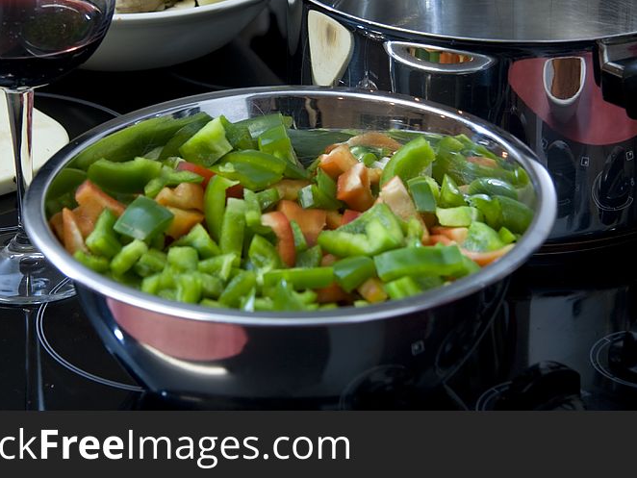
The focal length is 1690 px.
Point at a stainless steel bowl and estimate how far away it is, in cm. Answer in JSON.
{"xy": [289, 338], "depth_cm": 71.9}
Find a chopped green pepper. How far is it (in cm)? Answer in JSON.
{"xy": [420, 262], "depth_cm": 75.2}
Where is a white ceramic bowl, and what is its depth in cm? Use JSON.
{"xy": [158, 26], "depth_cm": 105.9}
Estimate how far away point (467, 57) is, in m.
0.854
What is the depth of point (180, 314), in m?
0.711
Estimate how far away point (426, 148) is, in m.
0.834
